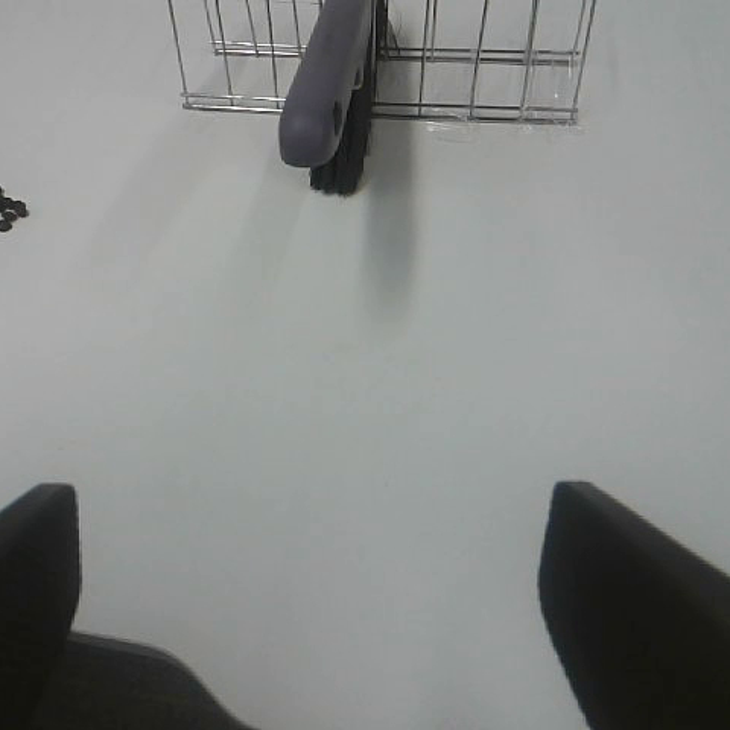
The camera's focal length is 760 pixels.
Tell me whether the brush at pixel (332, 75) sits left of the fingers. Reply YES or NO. NO
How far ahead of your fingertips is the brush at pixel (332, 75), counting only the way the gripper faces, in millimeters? 288
